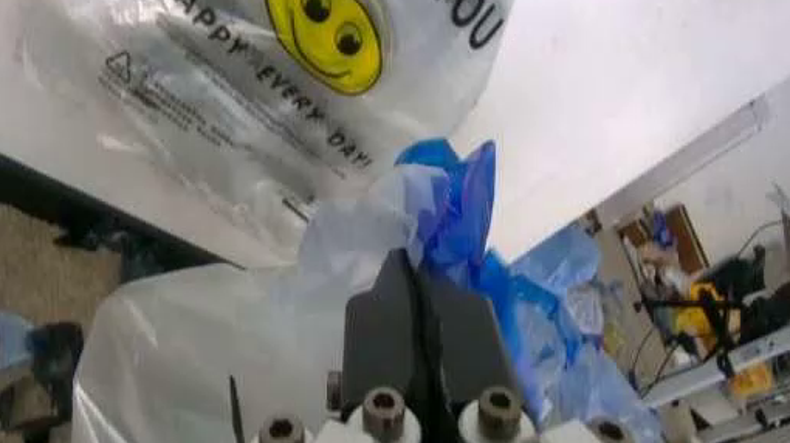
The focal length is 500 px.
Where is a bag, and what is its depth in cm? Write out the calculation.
Location: (261, 47)
Edge pixels: (37, 78), (485, 78)
Size in pixels = 485 − 37 = 448 px
Real size ≈ 35.6 cm
Distance = focal length × real size ÷ size in pixels = 500 × 35.6 ÷ 448 = 39.7 cm
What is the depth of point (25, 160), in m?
0.484
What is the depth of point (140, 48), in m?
0.358
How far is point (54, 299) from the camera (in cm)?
51.9
